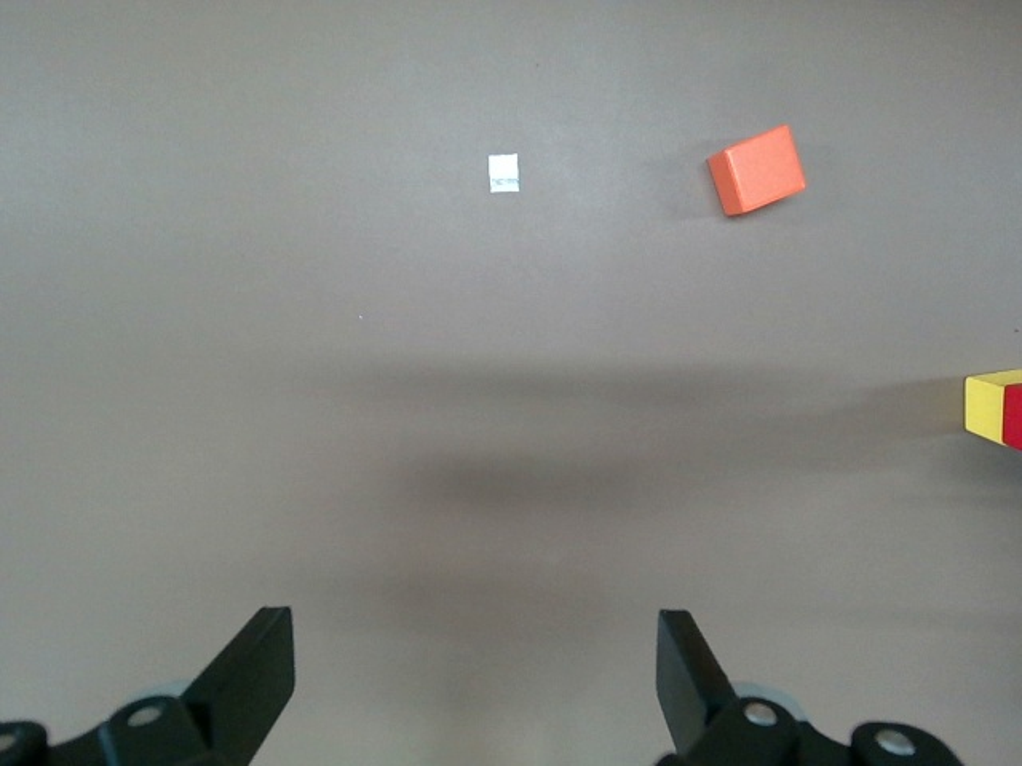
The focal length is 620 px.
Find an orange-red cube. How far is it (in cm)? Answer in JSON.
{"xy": [757, 171], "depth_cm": 46.2}
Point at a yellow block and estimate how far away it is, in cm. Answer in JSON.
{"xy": [984, 390], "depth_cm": 51.8}
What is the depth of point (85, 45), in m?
0.500
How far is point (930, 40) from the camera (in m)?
0.479
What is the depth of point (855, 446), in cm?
55.1
